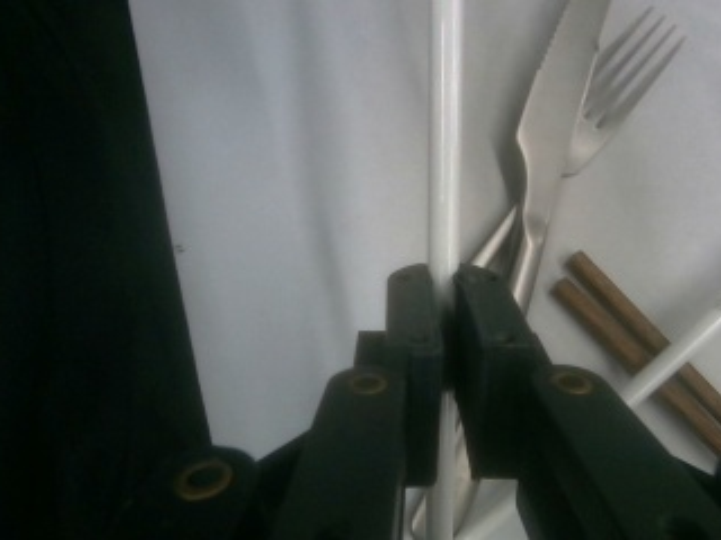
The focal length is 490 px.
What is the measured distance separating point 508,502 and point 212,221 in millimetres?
137

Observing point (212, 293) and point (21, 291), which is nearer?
point (212, 293)

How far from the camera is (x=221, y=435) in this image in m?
0.16

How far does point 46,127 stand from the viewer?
18.3 cm

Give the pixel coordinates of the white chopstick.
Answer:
[444, 136]

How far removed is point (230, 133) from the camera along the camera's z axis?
6.74 inches

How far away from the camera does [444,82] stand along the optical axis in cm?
9.0

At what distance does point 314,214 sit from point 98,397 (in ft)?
0.34

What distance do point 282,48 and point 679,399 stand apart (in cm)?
18.7

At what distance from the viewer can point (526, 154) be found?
0.548ft

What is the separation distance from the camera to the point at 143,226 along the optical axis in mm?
169

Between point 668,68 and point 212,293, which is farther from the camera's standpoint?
point 668,68

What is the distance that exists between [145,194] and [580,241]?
0.15m

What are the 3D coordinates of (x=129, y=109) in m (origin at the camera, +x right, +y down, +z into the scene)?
(-0.077, -0.054, 0.171)

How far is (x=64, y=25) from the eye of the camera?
0.18 metres

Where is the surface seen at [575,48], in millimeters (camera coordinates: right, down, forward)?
(77, -79, 169)

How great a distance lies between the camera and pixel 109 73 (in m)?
0.17

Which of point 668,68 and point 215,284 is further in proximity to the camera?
point 668,68
